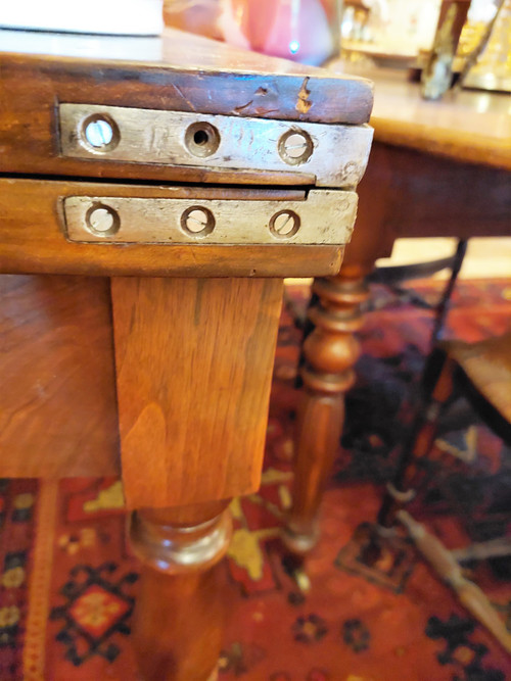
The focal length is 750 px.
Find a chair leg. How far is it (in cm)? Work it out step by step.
Position in the image: (416, 444)
Opposite edges: (383, 526), (451, 360)
Size in pixels = √((451 − 383)² + (526 − 360)²) = 179 px
True size ≈ 30.2 cm
Depth = focal length × true size / size in pixels = 750 × 30.2 / 179 = 126.5 cm
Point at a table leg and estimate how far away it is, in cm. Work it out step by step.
Position in the image: (336, 353)
Opposite edges: (293, 549), (382, 148)
Size in pixels = √((382 − 293)² + (549 − 148)²) = 411 px
True size ≈ 59.8 cm
Depth = focal length × true size / size in pixels = 750 × 59.8 / 411 = 109.1 cm
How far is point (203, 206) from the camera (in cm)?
51.5
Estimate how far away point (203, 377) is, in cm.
59.5
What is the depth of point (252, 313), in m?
0.58
